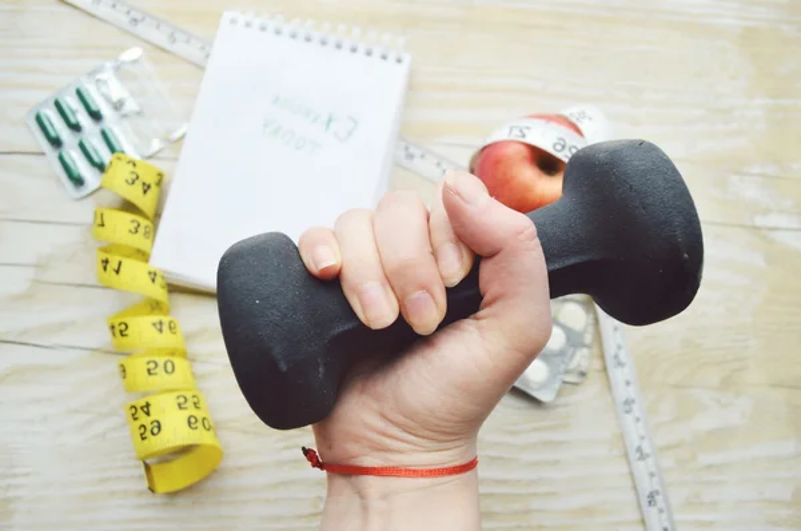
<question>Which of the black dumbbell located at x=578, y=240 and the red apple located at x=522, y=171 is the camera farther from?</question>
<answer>The red apple</answer>
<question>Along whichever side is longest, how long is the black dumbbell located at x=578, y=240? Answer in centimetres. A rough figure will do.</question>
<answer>19 cm</answer>
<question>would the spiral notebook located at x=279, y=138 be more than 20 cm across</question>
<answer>No</answer>
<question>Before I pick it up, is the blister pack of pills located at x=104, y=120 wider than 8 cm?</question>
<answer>No</answer>
